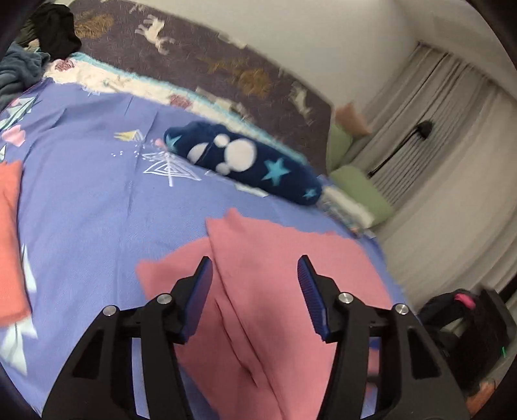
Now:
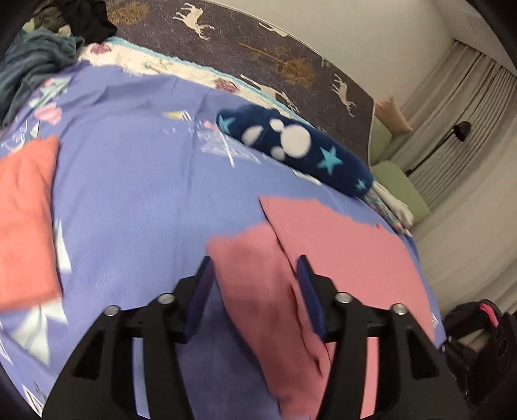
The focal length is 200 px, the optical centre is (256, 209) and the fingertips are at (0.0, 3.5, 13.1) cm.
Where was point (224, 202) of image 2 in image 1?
[160, 222]
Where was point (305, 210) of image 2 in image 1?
[241, 225]
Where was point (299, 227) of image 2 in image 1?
[233, 243]
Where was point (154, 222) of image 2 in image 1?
[100, 243]
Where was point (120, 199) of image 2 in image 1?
[73, 222]
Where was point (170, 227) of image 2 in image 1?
[112, 248]
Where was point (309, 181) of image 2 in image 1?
[251, 194]
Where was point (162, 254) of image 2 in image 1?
[105, 273]
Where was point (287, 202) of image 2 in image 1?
[222, 218]
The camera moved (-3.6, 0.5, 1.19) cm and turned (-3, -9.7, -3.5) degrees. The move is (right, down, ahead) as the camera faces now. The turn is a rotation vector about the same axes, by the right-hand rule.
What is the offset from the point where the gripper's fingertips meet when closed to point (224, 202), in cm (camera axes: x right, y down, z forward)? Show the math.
Match in image 1: (160, 222)
Lens distortion: too large to triangulate
Depth ≈ 19.8 cm
Right of the camera = (x - centre x) * depth / focal length = (224 - 256) * 19.8 / 200 = -3.2 cm
Down from the camera = (y - centre y) * depth / focal length = (202 - 209) * 19.8 / 200 = -0.7 cm
Offset = (right, down, depth) - fingertips = (-3.2, -0.7, 19.8) - (0.0, 3.5, 13.1) = (-3.2, -4.2, 6.7) cm
Would the fingertips close on that exact spot? no
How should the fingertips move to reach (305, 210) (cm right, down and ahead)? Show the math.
Match in image 1: (241, 225)
Lens distortion: small
Corrected for the turn = (241, 225) rotated by (3, 9.7, 3.5) degrees = (274, 215)
Disparity in x = 274 - 305 = -31 px
Pixels from centre = 274 - 256 = 18 px
Depth = (focal length * move right - pixels from centre * move ahead) / disparity = (200 * (-3.6) - 18 * 1.19) / (-31) = (-720 - 21.42) / (-31) = -741.42 / (-31) = 23.9 cm
Right of the camera ≈ 6.0 cm
Down from the camera ≈ 0.0 cm
Offset = (right, down, depth) - fingertips = (6.0, 0.0, 23.9) - (0.0, 3.5, 13.1) = (6.0, -3.5, 10.8) cm
Would the fingertips close on that exact spot? no
